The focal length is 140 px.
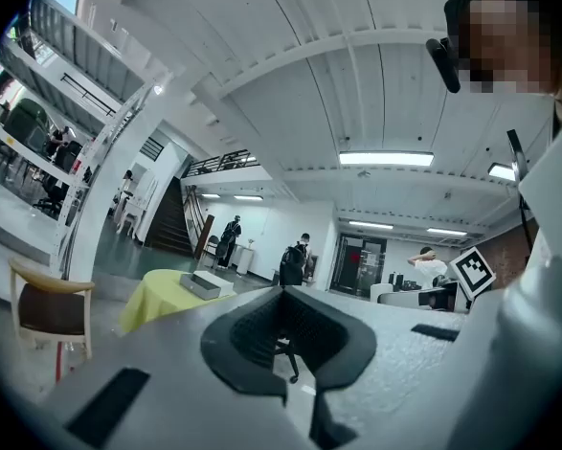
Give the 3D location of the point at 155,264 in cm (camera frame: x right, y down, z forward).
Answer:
(-206.7, 68.9, 192.5)

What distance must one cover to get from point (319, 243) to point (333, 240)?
105.2cm

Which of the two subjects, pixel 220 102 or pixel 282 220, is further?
pixel 282 220

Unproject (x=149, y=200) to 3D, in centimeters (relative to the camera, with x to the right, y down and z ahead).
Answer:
(-328.6, -56.5, 285.3)

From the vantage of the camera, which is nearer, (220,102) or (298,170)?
(220,102)

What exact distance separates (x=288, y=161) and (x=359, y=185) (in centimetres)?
160.7

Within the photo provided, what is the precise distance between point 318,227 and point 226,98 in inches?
134.07

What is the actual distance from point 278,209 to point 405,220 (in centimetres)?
387.0

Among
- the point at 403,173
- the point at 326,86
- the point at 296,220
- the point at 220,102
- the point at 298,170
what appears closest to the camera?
the point at 326,86

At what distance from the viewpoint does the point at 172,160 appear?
308.2 centimetres

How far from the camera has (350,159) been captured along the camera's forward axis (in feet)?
5.595

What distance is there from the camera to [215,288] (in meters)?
0.781

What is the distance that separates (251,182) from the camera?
382.3 centimetres

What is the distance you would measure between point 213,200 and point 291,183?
14.069 feet

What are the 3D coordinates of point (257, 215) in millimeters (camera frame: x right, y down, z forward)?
(-805, -303, 4807)

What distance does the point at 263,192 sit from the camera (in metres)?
4.775

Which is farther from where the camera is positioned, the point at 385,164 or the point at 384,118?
the point at 385,164

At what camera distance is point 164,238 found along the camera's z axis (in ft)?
10.283

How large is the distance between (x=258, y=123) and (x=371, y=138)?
1766 mm

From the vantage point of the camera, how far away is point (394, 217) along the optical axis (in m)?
3.590

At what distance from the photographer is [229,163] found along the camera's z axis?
4970 mm

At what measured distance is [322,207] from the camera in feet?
12.868

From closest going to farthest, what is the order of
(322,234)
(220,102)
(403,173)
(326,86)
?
(326,86) < (220,102) < (403,173) < (322,234)
